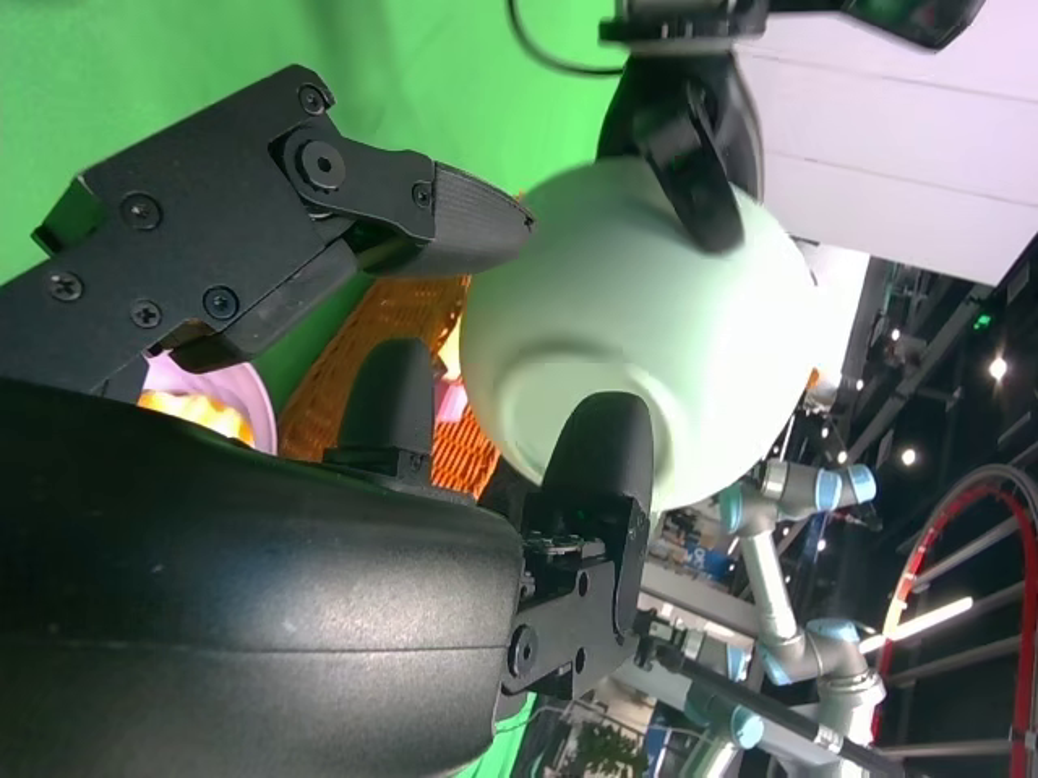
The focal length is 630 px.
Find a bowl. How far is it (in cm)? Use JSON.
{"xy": [649, 349], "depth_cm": 27.4}
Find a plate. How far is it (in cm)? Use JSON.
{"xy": [247, 389], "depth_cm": 36.0}
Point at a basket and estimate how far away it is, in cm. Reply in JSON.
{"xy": [377, 315], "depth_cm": 46.3}
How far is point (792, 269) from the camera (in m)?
0.29
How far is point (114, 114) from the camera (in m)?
0.26
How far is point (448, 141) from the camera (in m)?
0.53
